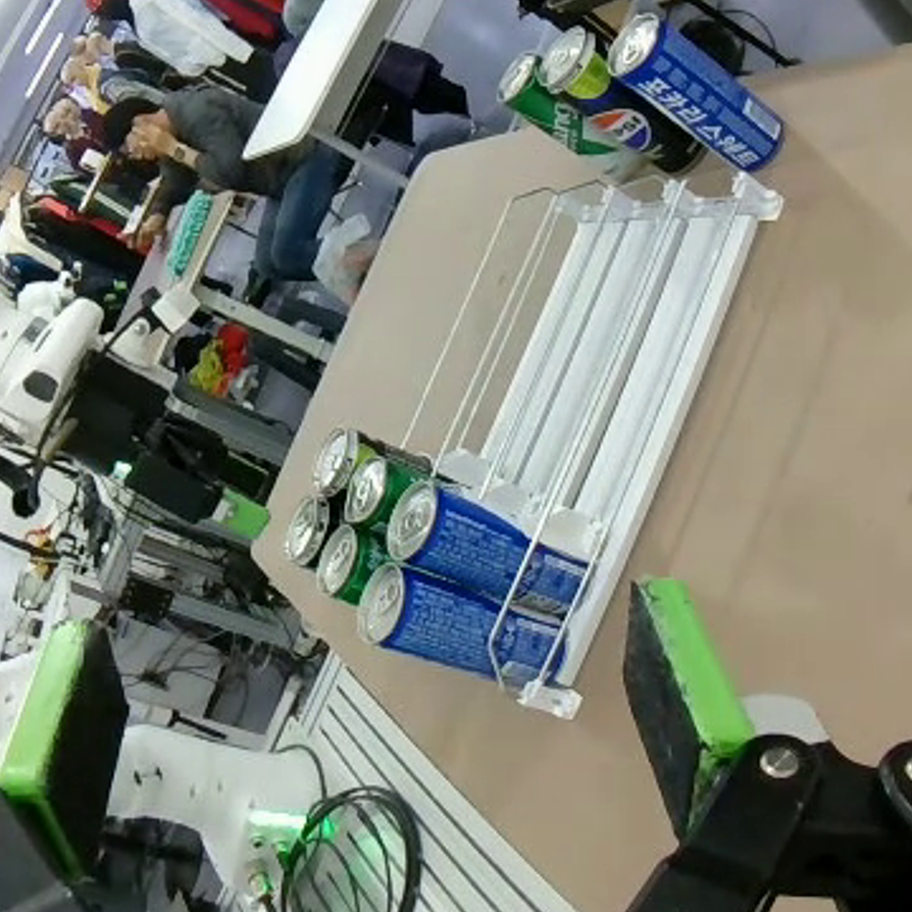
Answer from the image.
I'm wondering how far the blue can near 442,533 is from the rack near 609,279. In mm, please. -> approximately 285 mm
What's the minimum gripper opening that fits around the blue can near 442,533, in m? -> approximately 0.047 m
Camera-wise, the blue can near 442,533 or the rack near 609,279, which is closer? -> the blue can
